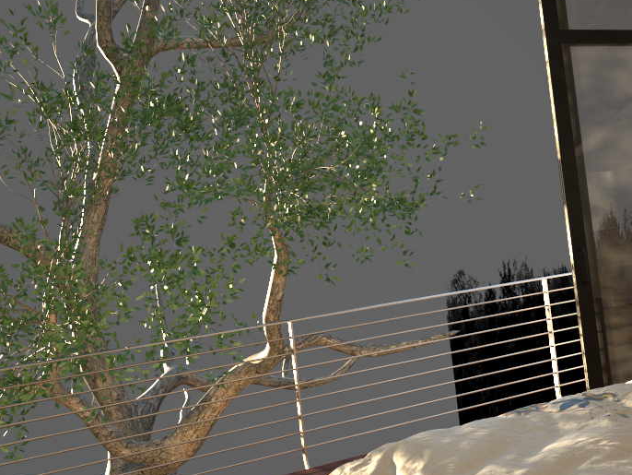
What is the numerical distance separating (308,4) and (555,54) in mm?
4391

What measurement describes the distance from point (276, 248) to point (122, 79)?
9.46ft

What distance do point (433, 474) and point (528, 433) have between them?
0.38 meters

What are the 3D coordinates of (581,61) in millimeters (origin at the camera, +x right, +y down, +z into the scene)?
(1287, -853, 3800)

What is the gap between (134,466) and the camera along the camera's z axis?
11374mm

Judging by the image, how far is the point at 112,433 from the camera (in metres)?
10.2

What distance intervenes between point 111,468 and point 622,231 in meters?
9.43

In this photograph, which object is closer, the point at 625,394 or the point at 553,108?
the point at 625,394

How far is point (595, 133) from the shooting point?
12.5 ft

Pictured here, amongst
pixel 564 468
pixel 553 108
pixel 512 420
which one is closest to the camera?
pixel 564 468

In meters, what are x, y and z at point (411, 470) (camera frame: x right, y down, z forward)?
(0.26, 0.62, 2.20)

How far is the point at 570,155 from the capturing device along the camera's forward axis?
12.3 ft

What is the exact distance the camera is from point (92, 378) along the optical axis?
39.0 feet

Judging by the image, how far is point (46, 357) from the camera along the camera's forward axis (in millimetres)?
7045

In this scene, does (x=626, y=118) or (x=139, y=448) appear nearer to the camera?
(x=626, y=118)

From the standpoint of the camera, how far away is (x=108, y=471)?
11.7 metres

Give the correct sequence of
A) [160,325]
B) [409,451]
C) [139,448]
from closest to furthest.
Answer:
[409,451]
[160,325]
[139,448]

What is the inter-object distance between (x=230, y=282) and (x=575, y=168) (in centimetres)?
416

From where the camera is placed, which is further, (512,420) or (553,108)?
(553,108)

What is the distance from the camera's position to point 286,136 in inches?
311

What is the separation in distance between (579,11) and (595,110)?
0.49 m

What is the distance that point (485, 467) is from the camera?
207cm

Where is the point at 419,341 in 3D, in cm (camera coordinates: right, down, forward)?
(151, 151, 1184)
